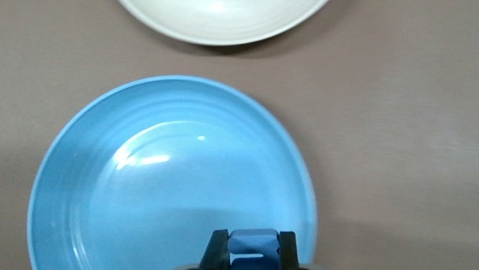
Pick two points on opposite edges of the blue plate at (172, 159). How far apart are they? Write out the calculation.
Physical size ~ 20.1 cm
Edge pixels: (28, 212), (299, 154)
Size in the image = sqrt((299 - 28)**2 + (212 - 154)**2) = 277 px
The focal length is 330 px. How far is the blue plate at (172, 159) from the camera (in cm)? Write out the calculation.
Distance = focal length * physical size / size in the image = 330 * 20.1 / 277 = 23.9 cm
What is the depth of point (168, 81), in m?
0.233
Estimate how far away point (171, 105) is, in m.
0.248
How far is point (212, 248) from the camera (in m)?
0.142
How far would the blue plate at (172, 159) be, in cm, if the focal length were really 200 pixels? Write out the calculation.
Distance = focal length * physical size / size in the image = 200 * 20.1 / 277 = 14.5 cm
